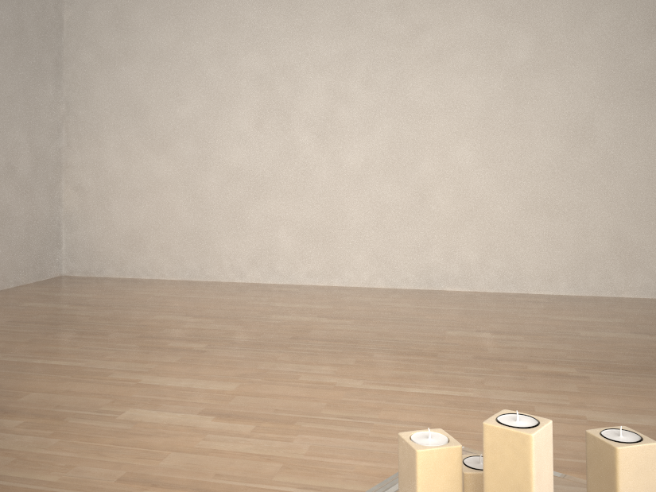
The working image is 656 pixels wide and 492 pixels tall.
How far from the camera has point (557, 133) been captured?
14.0 ft

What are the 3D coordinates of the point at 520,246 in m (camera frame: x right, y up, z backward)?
(1.19, 0.00, -4.39)

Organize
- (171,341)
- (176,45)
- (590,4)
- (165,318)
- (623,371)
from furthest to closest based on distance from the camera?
(176,45) → (590,4) → (165,318) → (171,341) → (623,371)

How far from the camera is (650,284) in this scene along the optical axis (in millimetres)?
4244

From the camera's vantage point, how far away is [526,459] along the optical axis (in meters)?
0.89

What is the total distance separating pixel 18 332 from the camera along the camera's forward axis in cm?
333

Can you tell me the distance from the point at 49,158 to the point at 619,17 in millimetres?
3917

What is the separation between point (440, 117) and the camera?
4.41 m

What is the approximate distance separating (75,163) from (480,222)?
2919 millimetres

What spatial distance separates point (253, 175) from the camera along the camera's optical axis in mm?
4737

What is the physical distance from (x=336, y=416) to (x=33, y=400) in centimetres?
101

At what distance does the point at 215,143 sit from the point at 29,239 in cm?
144

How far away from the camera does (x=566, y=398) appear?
7.93 feet

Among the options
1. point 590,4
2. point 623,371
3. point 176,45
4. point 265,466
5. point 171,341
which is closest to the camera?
point 265,466

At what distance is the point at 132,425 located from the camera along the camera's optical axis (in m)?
2.14

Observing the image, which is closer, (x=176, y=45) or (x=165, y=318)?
(x=165, y=318)

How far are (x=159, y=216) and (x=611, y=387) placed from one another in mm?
3307

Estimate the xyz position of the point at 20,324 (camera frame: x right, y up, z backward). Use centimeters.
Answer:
(-153, -39, -350)

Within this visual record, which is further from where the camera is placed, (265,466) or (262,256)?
(262,256)

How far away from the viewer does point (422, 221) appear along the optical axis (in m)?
4.51

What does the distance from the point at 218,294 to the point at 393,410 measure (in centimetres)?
226

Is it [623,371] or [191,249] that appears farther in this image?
[191,249]

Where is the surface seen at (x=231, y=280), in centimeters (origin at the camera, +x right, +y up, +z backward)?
(-66, -24, -485)
